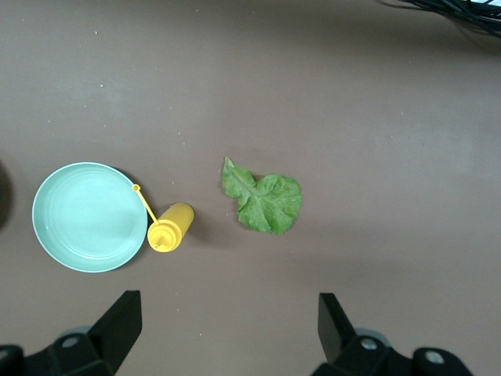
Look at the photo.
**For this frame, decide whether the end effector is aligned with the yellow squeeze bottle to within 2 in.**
No

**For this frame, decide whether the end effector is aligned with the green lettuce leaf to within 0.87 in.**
No

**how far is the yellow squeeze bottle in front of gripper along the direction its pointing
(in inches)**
9.7 in

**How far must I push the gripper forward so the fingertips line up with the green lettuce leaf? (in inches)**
15.7 in

